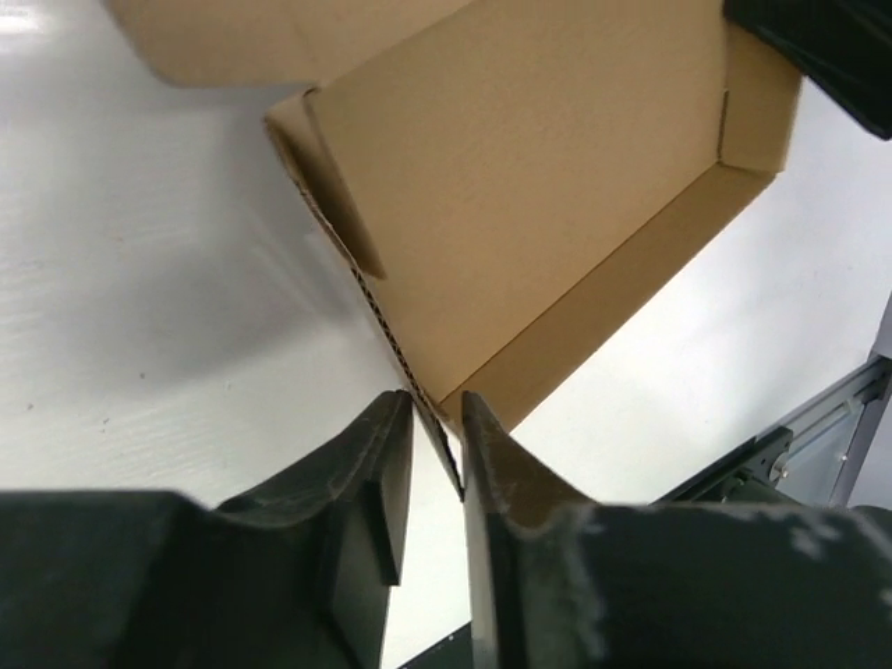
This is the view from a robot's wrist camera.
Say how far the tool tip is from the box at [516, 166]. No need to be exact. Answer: 9 cm
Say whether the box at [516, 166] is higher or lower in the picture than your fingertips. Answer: higher
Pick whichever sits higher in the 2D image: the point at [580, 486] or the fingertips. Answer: the fingertips
